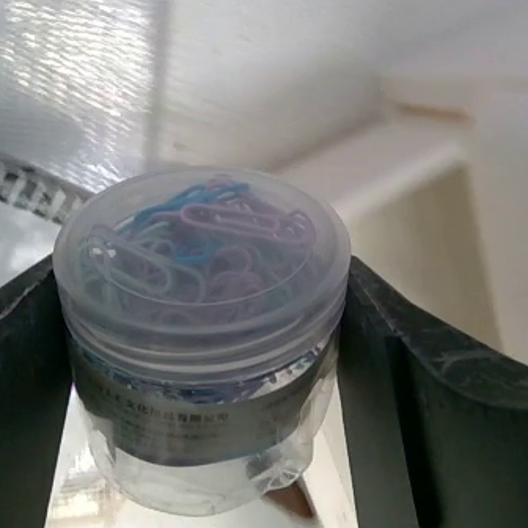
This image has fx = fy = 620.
### Longest side of the jar at <201, 277> — how long?
1) 0.8 cm
2) 3.6 cm
3) 1.7 cm
4) 7.4 cm
4

### What's the jar at <201, 277>'s width?
1) 5.3 cm
2) 9.8 cm
1

### How far is the jar at <201, 277> from where the picture was taken?
1) 17.2 cm
2) 11.7 cm
2

